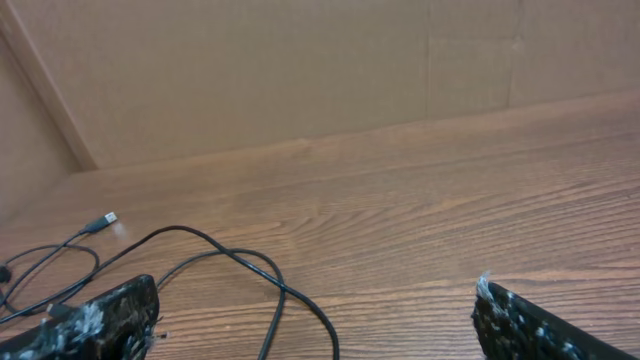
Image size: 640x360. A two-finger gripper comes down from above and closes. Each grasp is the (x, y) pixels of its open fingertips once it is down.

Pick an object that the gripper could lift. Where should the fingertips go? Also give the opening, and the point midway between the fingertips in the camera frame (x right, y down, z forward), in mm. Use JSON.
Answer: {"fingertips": [[220, 266], [239, 250]], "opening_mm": 27, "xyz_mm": [-102, 87, 364]}

